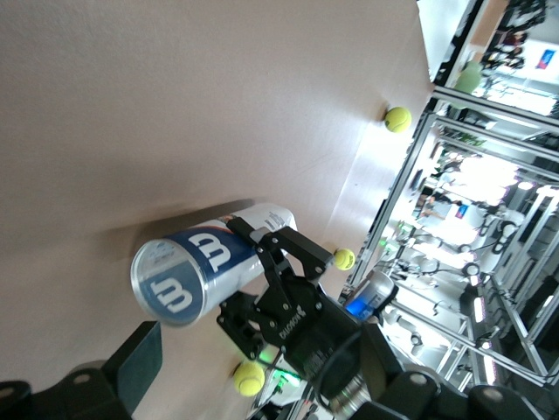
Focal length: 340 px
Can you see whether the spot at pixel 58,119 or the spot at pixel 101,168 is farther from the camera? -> My answer is the spot at pixel 101,168.
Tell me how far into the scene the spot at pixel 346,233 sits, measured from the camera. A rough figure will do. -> About 115 centimeters.
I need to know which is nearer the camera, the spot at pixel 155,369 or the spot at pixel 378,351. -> The spot at pixel 378,351, by the look of it.
